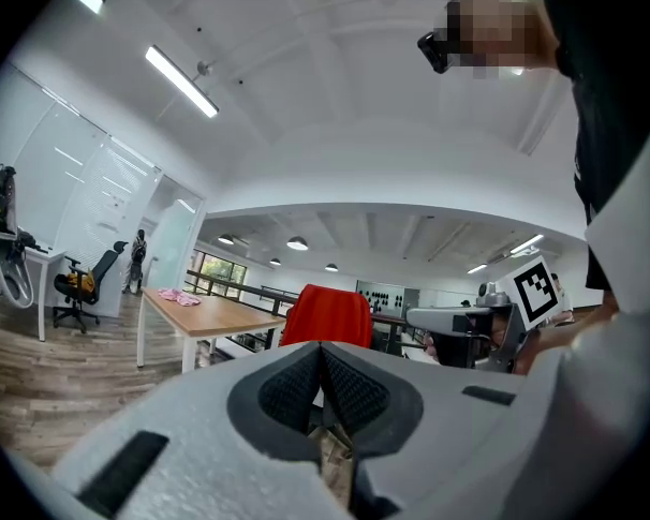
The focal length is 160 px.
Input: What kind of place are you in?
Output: You are in a bright indoor room with white walls and a wood-look floor.
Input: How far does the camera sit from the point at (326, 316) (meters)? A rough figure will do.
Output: 0.7 m
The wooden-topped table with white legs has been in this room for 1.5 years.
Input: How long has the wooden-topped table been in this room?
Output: 1.5 years
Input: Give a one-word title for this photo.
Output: Workspace
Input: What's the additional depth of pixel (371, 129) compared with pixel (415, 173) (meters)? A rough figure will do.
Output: 0.4 m
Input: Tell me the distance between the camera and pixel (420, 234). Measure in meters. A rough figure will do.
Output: 5.3 m
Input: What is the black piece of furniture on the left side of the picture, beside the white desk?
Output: An office chair
